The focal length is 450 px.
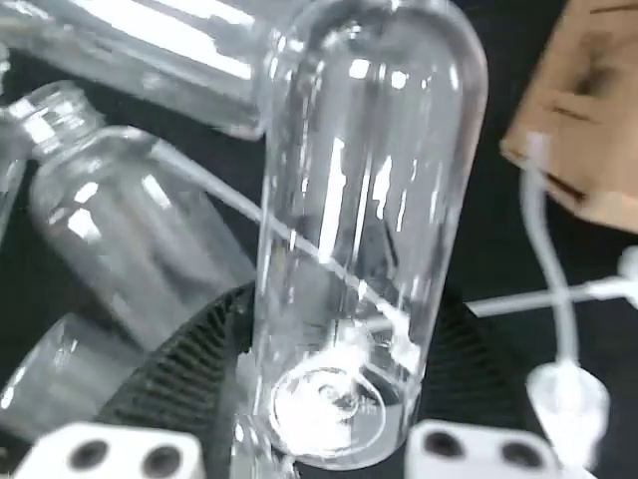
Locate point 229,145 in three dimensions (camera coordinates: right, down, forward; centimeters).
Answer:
(-2.7, -2.8, 14.4)

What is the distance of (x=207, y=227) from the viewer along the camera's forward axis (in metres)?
0.153

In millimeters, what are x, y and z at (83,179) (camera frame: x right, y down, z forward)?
(-74, -18, 146)

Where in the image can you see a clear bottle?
(359, 200)

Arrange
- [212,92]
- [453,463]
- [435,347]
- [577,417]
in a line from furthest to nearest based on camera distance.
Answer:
[577,417]
[212,92]
[435,347]
[453,463]

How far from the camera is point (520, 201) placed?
5.78 inches

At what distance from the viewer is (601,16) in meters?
0.104

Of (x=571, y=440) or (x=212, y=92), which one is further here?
(x=571, y=440)

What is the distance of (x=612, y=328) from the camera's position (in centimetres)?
16.8

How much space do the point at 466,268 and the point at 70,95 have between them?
0.460 feet

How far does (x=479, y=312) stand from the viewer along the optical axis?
166mm

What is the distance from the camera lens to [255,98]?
0.135 m

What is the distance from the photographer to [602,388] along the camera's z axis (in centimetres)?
17.7

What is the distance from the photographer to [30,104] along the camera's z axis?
0.140m

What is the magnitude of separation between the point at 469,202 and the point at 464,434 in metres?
0.086

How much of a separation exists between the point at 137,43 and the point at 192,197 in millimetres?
48

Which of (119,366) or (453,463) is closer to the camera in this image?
(453,463)
